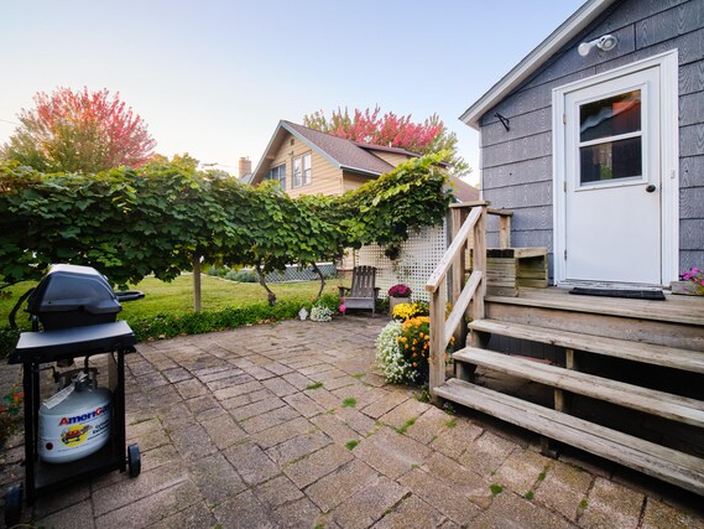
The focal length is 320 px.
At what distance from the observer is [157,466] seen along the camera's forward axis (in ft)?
6.09

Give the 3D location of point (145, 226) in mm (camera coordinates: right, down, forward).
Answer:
(-2562, -478, 4137)

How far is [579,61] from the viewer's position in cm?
336

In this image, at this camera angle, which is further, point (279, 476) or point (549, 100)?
point (549, 100)

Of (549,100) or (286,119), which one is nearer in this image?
(549,100)

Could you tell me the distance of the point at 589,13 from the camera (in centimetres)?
316

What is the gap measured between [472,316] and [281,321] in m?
3.62

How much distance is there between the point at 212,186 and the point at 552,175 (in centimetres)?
443

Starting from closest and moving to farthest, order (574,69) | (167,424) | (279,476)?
(279,476) → (167,424) → (574,69)

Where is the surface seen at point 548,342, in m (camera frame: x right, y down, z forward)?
(1.38, 0.54, 2.19)

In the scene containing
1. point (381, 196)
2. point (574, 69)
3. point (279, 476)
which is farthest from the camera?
point (381, 196)

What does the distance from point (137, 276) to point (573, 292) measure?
16.5 feet

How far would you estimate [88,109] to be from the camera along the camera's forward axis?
44.1 ft

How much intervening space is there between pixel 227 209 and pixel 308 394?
3205 mm

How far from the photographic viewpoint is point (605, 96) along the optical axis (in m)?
3.21

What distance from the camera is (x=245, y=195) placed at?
5.01 m

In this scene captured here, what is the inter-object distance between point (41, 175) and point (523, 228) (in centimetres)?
551

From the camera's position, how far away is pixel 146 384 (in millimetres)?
2968

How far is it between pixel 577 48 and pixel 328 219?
4184 millimetres

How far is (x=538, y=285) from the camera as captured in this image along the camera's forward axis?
11.0 ft

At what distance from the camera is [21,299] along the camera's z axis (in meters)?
3.76

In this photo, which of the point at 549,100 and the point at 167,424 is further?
the point at 549,100

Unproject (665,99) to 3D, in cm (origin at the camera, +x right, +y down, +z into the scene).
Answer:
(291, -153, 288)
